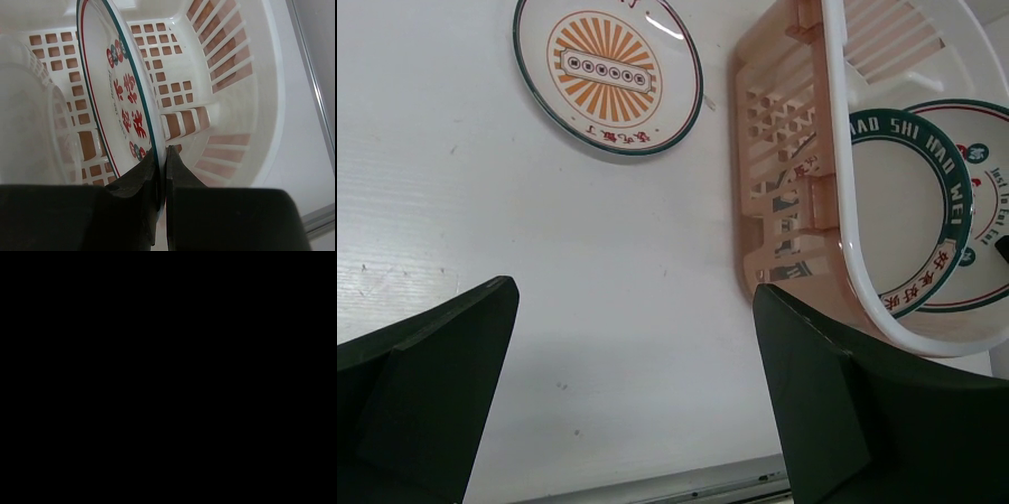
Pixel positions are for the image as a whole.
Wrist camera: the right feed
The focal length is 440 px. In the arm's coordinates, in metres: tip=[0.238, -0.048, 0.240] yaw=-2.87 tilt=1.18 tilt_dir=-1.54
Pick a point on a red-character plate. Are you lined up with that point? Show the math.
Red-character plate: pixel (981, 223)
Where the gripper would land, going straight down: (498, 318)
Gap right in the picture ≈ 0.370 m
Gap up in the picture ≈ 0.086 m
Picture right, in the arm's axes = (cos(yaw), sin(yaw)) = (cos(-2.87), sin(-2.87)) = (-0.963, -0.268)
Picture up, in the arm's axes = (-sin(yaw), cos(yaw)) = (0.268, -0.963)
Move = gap right × picture right + gap up × picture up = 0.370 × (-0.963, -0.268) + 0.086 × (0.268, -0.963) = (-0.333, -0.182) m
Goal = tip + move = (0.238, -0.048) + (-0.333, -0.182) = (-0.095, -0.230) m
Length of the move = √((-0.333)² + (-0.182)²) = 0.379 m
Lined up (within 0.02 m)? 0.379 ≥ 0.02, so no
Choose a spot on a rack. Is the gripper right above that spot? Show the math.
Rack: pixel (841, 134)
Where the gripper would land, going straight down: (498, 318)
Gap right in the picture ≈ 0.211 m
Gap up in the picture ≈ 0.139 m
Picture right, in the arm's axes = (cos(yaw), sin(yaw)) = (cos(-2.87), sin(-2.87)) = (-0.963, -0.268)
Picture up, in the arm's axes = (-sin(yaw), cos(yaw)) = (0.268, -0.963)
Move = gap right × picture right + gap up × picture up = 0.211 × (-0.963, -0.268) + 0.139 × (0.268, -0.963) = (-0.166, -0.190) m
Goal = tip + move = (0.238, -0.048) + (-0.166, -0.190) = (0.072, -0.238) m
Length of the move = √((-0.166)² + (-0.190)²) = 0.252 m
Lined up (within 0.02 m)? 0.252 ≥ 0.02, so no
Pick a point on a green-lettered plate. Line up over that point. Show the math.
Green-lettered plate: pixel (904, 213)
Where the gripper would land, going straight down: (498, 318)
Gap right in the picture ≈ 0.297 m
Gap up in the picture ≈ 0.091 m
Picture right, in the arm's axes = (cos(yaw), sin(yaw)) = (cos(-2.87), sin(-2.87)) = (-0.963, -0.268)
Picture up, in the arm's axes = (-sin(yaw), cos(yaw)) = (0.268, -0.963)
Move = gap right × picture right + gap up × picture up = 0.297 × (-0.963, -0.268) + 0.091 × (0.268, -0.963) = (-0.262, -0.167) m
Goal = tip + move = (0.238, -0.048) + (-0.262, -0.167) = (-0.024, -0.215) m
Length of the move = √((-0.262)² + (-0.167)²) = 0.311 m
Lined up already (within 0.02 m)? 0.311 ≥ 0.02, so no
